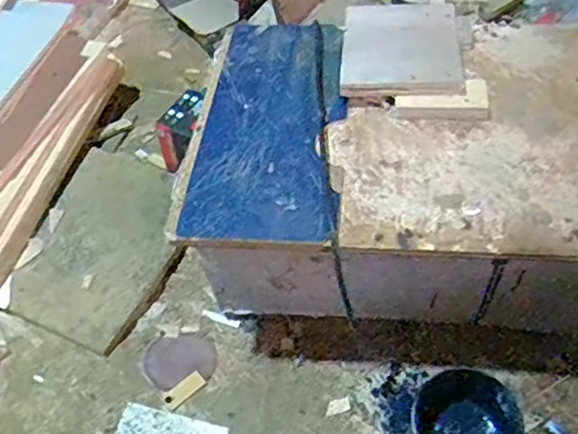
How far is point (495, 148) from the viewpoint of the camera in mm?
615

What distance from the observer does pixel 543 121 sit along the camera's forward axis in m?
0.629

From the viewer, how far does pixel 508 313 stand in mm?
769

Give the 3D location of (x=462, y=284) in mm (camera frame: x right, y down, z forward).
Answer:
(221, 85, 773)

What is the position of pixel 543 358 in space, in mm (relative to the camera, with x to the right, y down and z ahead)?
(318, 176, 761)

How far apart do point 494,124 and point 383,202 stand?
15.3cm

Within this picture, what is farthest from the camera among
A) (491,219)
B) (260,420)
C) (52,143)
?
(52,143)

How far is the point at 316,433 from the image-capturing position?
28.87 inches

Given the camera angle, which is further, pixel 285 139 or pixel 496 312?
pixel 496 312

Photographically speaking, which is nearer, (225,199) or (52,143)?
(225,199)

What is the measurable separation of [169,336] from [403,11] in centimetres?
51.1

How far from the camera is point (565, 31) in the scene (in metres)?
0.716

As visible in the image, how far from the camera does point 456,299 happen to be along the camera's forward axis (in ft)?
2.549

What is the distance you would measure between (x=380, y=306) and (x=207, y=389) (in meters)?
0.244

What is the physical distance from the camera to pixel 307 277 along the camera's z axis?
729mm

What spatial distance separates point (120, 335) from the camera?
2.638 ft

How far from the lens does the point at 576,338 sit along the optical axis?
756 millimetres

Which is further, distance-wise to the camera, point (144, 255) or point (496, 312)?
point (144, 255)

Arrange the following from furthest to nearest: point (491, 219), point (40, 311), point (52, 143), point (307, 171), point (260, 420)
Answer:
point (52, 143) > point (40, 311) > point (260, 420) > point (307, 171) > point (491, 219)

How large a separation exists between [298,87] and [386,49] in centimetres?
10.8

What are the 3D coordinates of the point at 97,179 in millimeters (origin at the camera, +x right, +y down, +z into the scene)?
(-297, -59, 943)

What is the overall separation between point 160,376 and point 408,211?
1.309 ft

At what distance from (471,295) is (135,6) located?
890 mm
